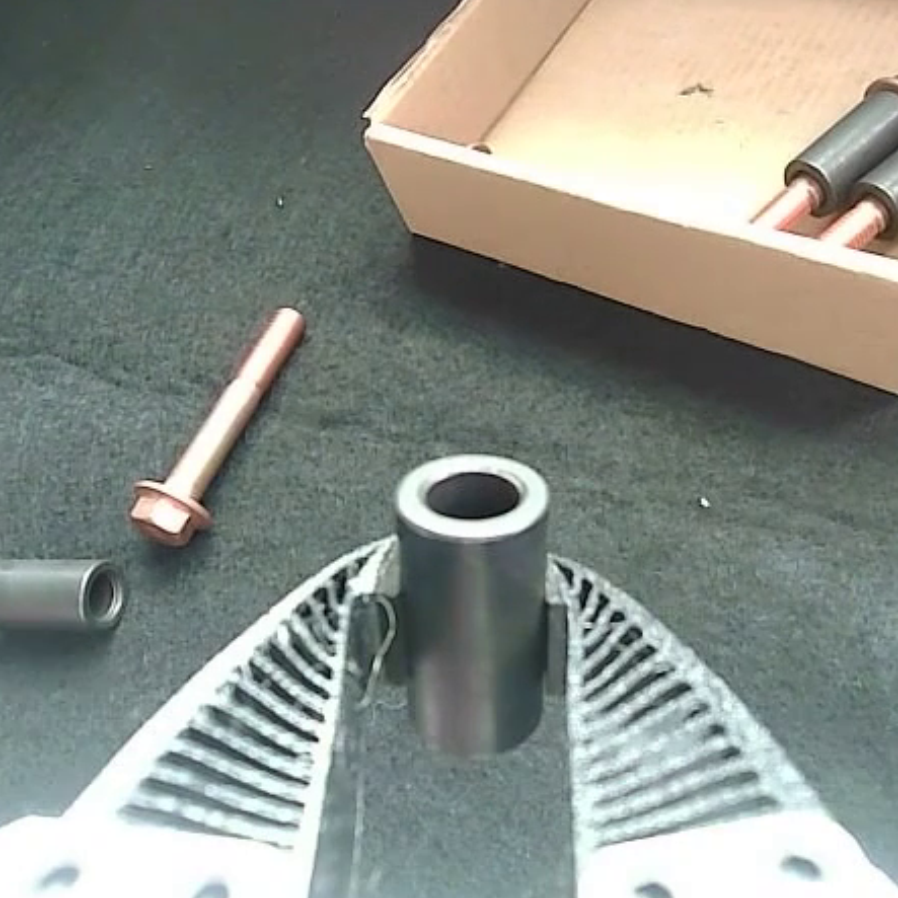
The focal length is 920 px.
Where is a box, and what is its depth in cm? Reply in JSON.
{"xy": [641, 223], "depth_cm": 23.0}
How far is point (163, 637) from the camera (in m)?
0.236
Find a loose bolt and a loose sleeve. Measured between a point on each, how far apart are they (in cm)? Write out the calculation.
Loose bolt: pixel (223, 432), depth ≈ 25.7 cm
Loose sleeve: pixel (47, 594), depth ≈ 23.3 cm
Offset in the image plane ≈ 5.5 cm
Depth offset = 25.7 - 23.3 = 2.4 cm
Straight-line distance = sqrt(offset in the image plane^2 + depth offset^2) = sqrt(5.5^2 + 2.4^2) = 6.0 cm
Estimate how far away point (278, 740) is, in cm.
9.2
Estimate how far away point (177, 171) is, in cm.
34.2
